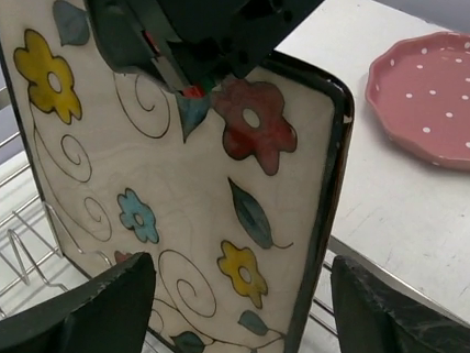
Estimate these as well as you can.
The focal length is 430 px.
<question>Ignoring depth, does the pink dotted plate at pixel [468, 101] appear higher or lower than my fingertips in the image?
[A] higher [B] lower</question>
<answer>A</answer>
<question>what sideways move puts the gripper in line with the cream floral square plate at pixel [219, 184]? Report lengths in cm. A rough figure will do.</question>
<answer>left 1 centimetre</answer>
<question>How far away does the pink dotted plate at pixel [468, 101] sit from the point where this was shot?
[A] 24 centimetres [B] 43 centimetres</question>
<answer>B</answer>
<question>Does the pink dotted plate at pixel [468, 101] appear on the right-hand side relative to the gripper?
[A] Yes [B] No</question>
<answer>A</answer>
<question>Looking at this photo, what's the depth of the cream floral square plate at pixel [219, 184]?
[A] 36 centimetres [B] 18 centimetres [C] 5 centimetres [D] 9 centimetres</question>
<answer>B</answer>
